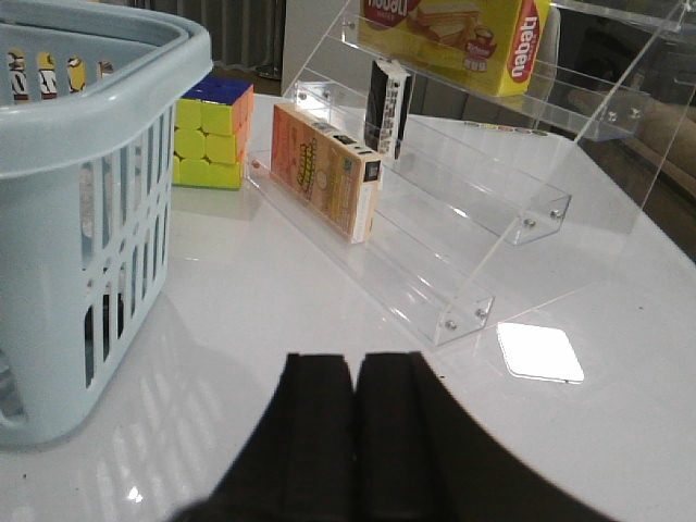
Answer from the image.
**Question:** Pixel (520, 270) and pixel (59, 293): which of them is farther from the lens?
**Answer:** Pixel (520, 270)

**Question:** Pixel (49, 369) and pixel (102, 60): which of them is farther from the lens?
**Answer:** Pixel (102, 60)

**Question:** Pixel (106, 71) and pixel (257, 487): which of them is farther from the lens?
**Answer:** Pixel (106, 71)

